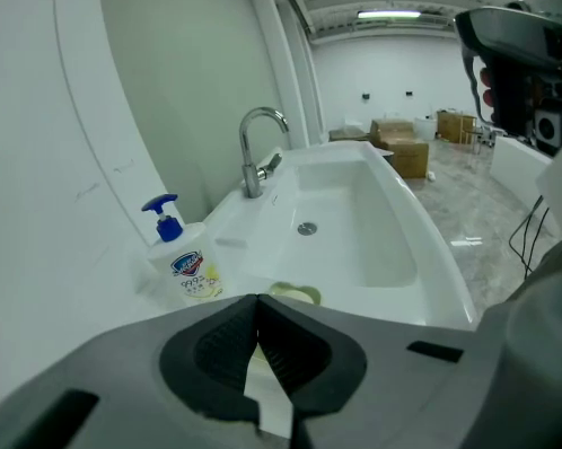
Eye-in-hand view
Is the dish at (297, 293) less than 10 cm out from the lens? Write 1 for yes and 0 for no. 0
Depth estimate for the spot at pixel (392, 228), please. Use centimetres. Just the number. 37.6
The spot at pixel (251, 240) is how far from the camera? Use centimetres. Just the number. 38.1
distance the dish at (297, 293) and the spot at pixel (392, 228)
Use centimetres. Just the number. 28.1
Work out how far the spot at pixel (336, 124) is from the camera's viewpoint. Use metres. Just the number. 3.693
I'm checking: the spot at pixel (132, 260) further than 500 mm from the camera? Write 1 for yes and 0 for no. 0
